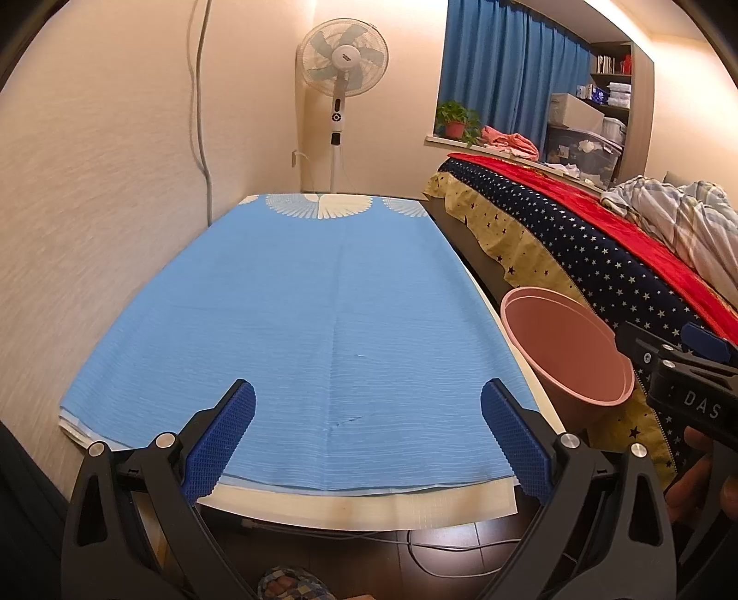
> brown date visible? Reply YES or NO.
NO
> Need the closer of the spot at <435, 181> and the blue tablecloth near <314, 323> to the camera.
blue tablecloth near <314, 323>
